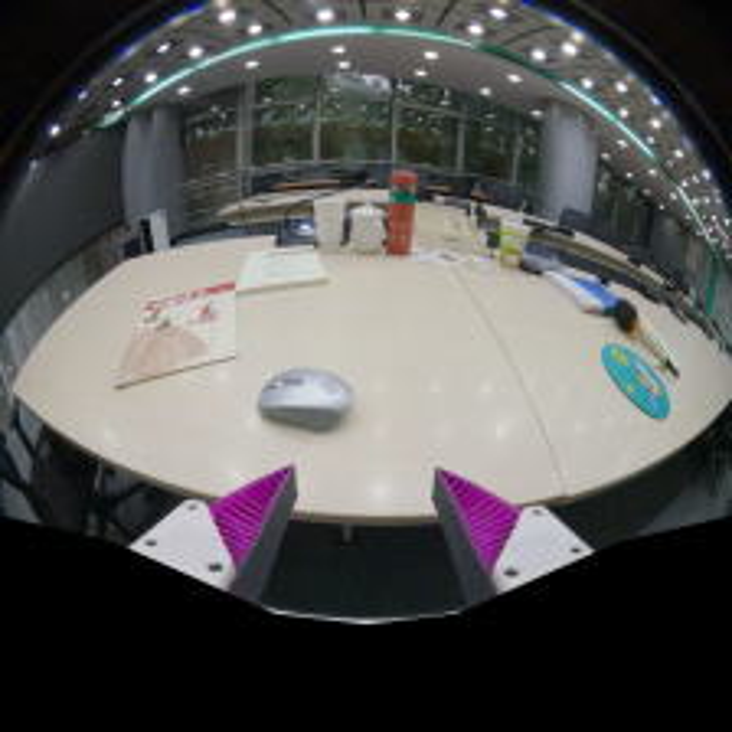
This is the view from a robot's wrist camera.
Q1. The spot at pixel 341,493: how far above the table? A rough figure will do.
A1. 0 cm.

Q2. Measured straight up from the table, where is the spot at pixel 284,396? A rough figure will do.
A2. 3 cm.

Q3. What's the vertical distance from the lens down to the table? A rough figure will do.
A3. 23 cm.

